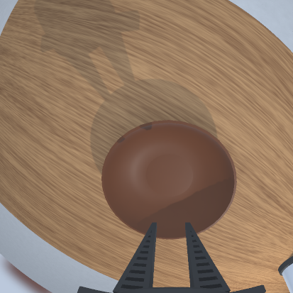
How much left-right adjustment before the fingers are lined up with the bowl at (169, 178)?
2 millimeters left
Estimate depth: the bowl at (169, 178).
233 millimeters
